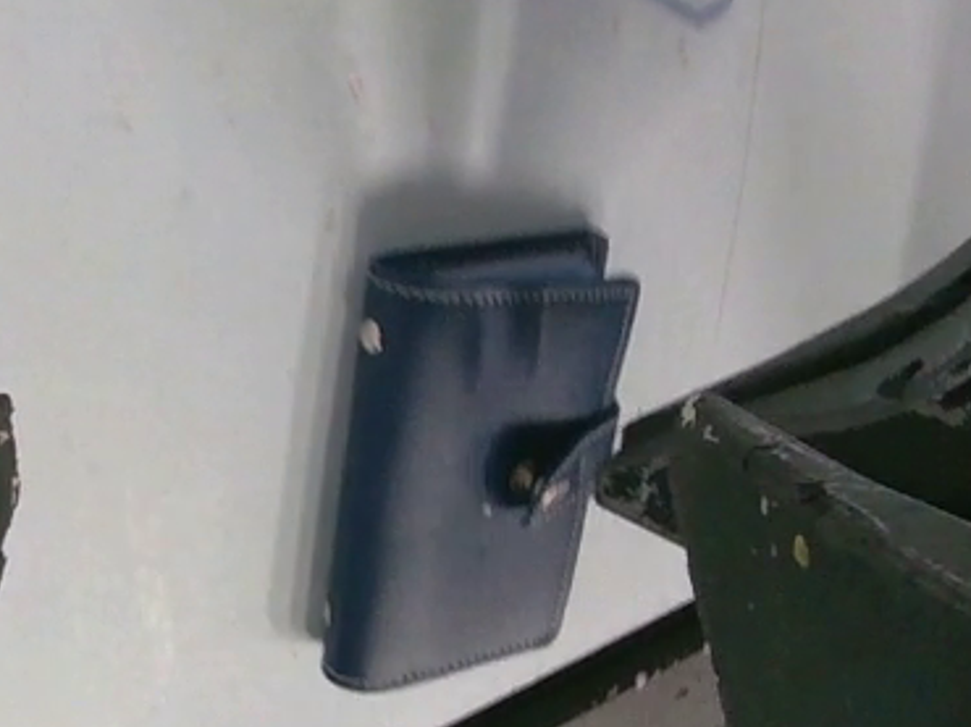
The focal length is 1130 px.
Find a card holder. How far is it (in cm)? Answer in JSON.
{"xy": [494, 318], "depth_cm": 25.6}
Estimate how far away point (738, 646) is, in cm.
12.4
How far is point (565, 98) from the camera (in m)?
0.27
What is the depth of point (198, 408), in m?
0.24
